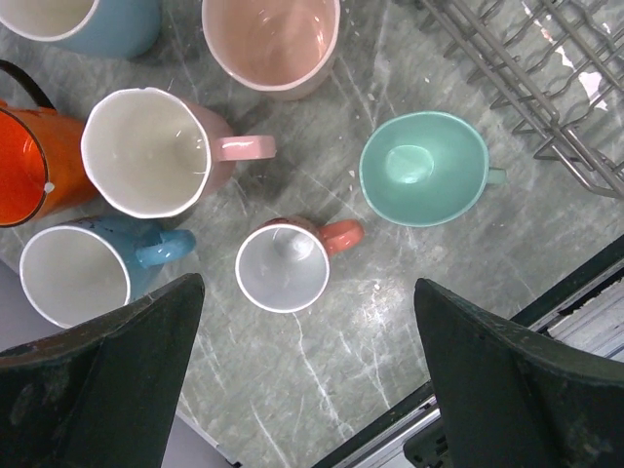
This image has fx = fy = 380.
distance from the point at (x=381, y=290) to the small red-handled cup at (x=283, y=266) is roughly ninety-eight millimetres
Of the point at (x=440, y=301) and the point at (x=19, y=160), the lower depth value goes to the point at (x=440, y=301).
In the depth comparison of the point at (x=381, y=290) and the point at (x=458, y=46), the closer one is the point at (x=458, y=46).
